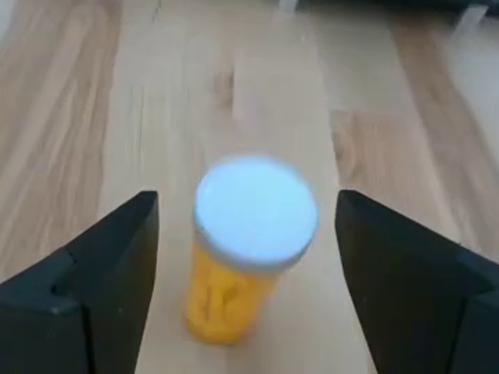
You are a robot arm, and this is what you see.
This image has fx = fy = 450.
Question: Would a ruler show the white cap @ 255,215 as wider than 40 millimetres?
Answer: no

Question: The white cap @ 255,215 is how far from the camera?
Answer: 3.7 inches

